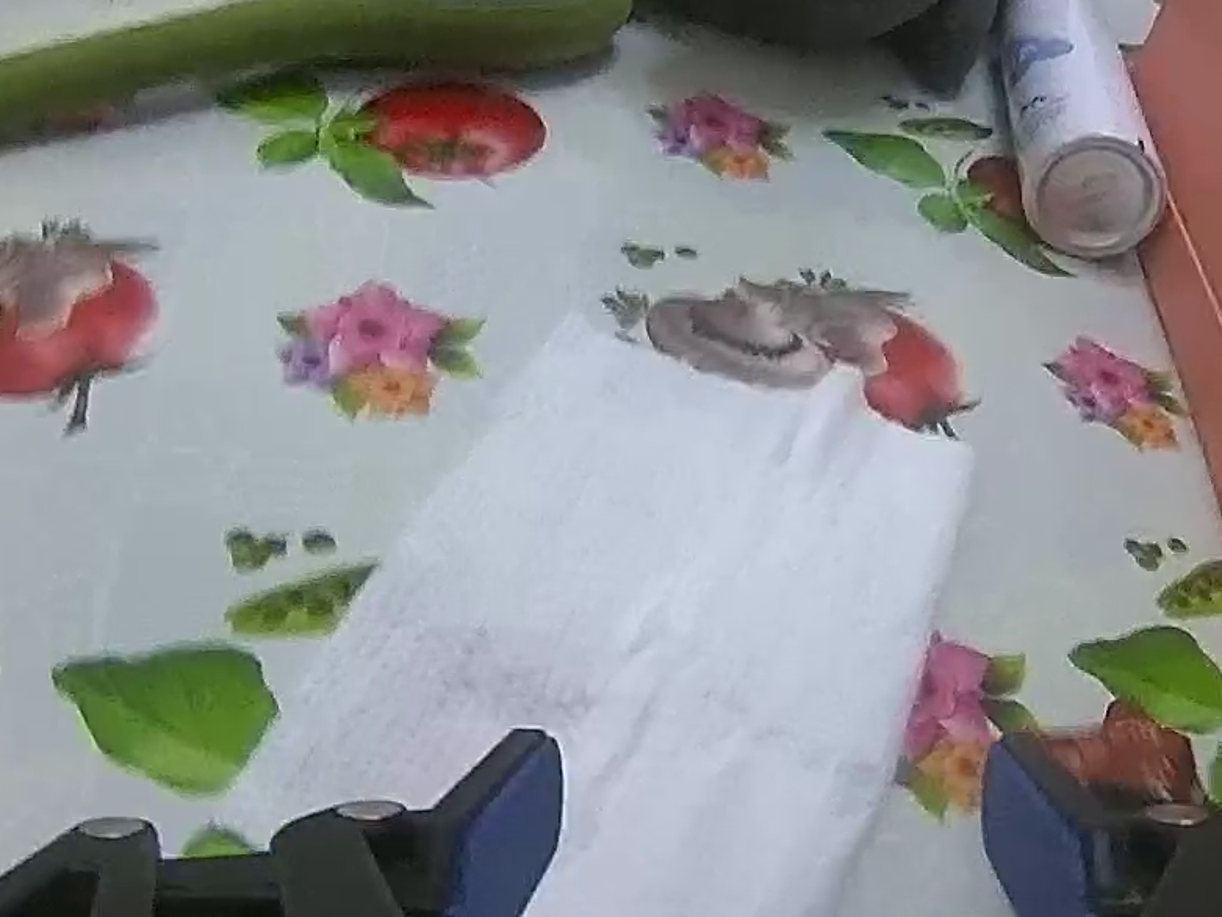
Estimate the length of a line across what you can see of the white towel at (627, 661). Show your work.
Real size ≈ 13.0 cm
Endpoints: (389, 548), (891, 787)
Size in pixels = √((891 - 389)² + (787 - 548)²) = 556 px
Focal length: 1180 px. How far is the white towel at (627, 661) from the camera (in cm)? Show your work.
Depth = focal length · real size / size in pixels = 1180 · 13.0 / 556 = 27.6 cm
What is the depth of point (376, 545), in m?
0.268
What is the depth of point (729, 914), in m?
0.232
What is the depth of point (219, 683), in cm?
23.0
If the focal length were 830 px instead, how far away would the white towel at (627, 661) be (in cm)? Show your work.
Depth = focal length · real size / size in pixels = 830 · 13.0 / 556 = 19.4 cm
